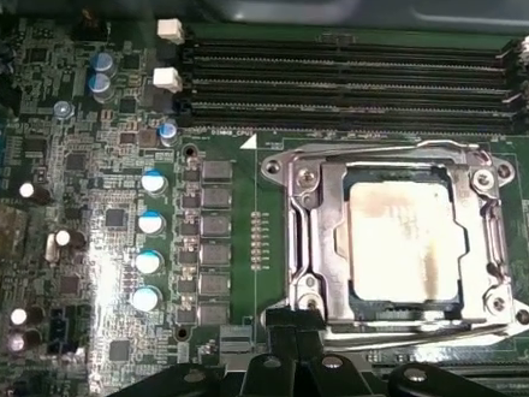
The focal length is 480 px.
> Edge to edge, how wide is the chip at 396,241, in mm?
45 millimetres
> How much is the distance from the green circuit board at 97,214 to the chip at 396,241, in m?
0.112 metres
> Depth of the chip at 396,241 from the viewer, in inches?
6.9 inches
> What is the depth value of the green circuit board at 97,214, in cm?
17.8 centimetres
